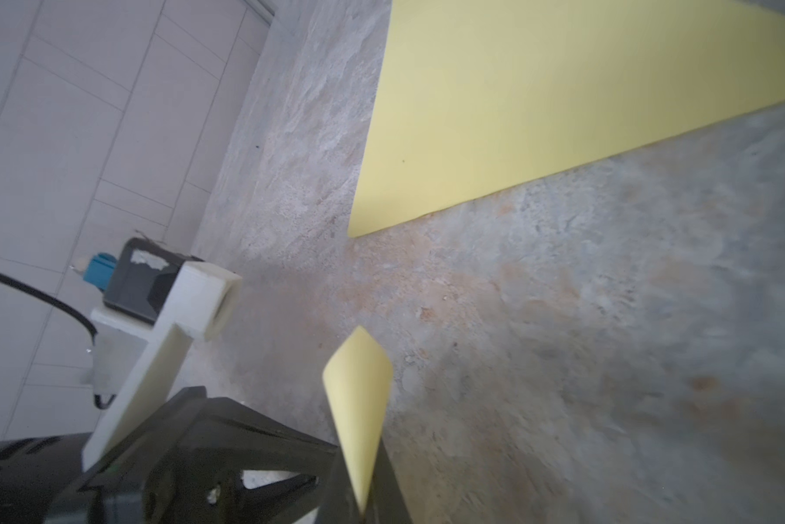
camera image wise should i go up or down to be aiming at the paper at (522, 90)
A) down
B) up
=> B)
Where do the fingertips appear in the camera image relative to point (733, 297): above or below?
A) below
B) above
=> A)
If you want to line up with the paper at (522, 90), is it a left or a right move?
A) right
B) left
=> A)
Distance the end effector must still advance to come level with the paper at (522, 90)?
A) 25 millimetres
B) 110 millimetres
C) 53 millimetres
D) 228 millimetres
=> B)
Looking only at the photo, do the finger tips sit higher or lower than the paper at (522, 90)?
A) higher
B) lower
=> B)
